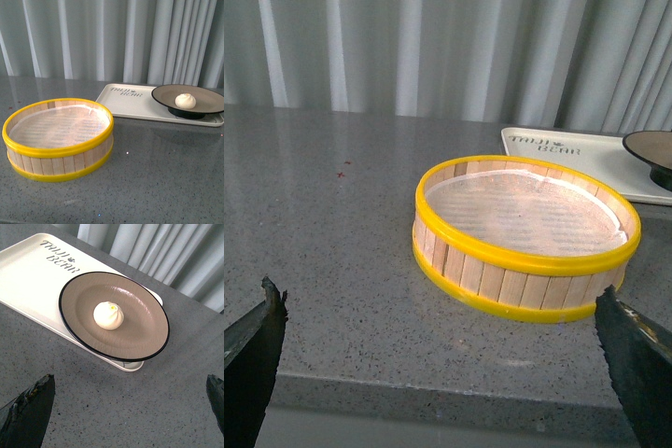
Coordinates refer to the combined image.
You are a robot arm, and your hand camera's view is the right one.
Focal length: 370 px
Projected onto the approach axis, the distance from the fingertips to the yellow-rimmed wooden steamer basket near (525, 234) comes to 257 mm.
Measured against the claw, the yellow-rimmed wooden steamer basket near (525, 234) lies right.
